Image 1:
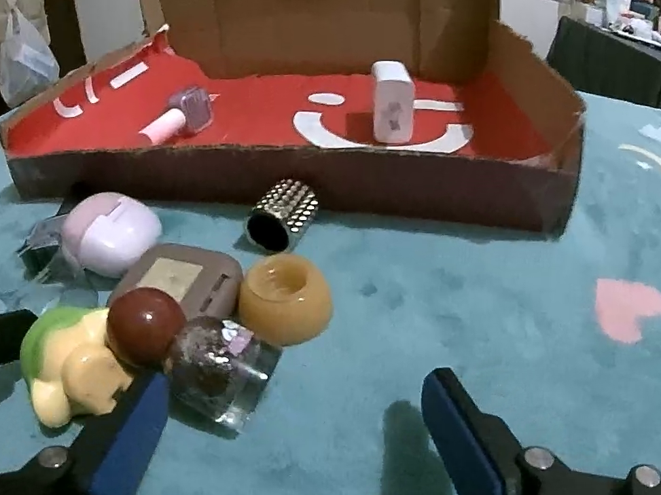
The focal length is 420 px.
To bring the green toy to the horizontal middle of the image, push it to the right.
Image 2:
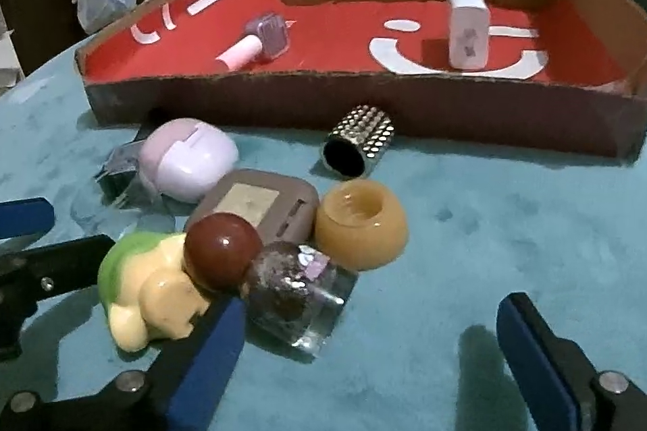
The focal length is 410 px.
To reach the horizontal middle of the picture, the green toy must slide right.
